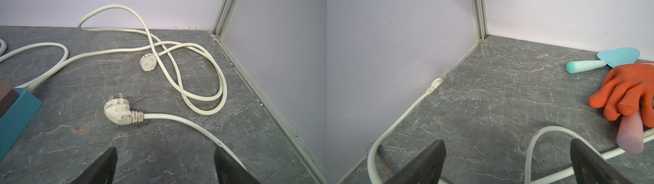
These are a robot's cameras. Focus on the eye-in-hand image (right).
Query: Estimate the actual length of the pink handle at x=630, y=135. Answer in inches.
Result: ~2 inches
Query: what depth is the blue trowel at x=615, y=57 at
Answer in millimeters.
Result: ~323 millimeters
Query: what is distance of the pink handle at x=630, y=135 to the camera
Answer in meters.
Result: ~0.16 meters
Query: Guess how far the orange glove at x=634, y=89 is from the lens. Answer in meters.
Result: ~0.21 meters
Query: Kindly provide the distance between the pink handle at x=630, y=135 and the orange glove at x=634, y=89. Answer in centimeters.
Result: ~9 centimeters
